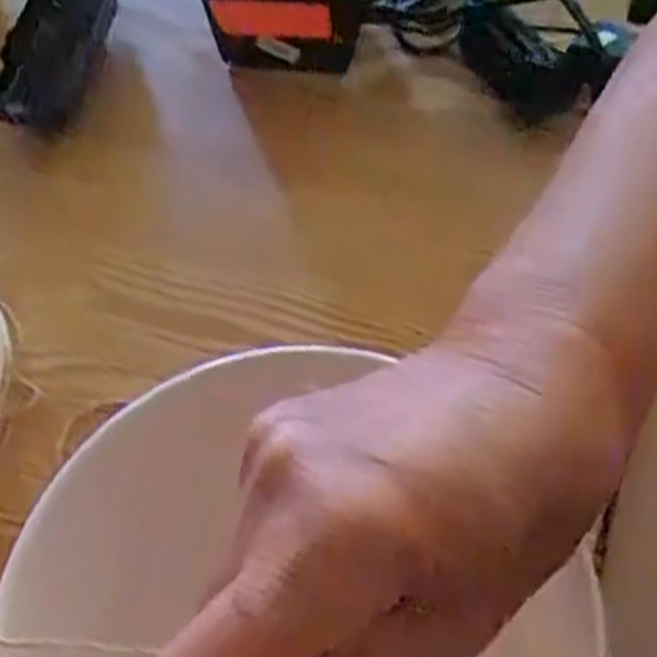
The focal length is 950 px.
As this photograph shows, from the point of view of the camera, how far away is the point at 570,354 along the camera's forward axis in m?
0.227

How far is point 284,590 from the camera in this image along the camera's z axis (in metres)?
0.186

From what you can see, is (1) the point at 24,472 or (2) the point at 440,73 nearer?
(1) the point at 24,472

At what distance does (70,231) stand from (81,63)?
0.379ft

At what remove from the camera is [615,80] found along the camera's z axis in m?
0.291

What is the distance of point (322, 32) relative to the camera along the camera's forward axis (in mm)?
522

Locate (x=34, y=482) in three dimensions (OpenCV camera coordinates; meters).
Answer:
(-0.135, 0.071, 0.441)

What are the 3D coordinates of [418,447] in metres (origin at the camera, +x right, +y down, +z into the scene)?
(0.019, 0.025, 0.202)

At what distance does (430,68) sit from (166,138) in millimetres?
155

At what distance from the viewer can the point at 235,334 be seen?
0.462 metres

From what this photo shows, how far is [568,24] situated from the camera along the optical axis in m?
0.490

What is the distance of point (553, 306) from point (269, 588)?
10.2cm

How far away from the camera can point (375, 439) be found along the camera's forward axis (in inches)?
7.97

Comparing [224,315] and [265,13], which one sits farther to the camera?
[265,13]

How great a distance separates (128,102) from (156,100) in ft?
0.053

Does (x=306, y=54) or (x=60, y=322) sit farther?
(x=306, y=54)

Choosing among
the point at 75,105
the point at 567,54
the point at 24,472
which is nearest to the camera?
the point at 24,472

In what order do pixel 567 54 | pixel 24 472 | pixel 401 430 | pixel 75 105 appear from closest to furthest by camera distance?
pixel 401 430
pixel 24 472
pixel 567 54
pixel 75 105

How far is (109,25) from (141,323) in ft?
0.690

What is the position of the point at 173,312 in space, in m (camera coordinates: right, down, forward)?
(-0.078, -0.008, 0.477)

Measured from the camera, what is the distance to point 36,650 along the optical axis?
25.8 cm

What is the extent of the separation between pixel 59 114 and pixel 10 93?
0.102ft

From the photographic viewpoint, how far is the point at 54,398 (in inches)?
18.01
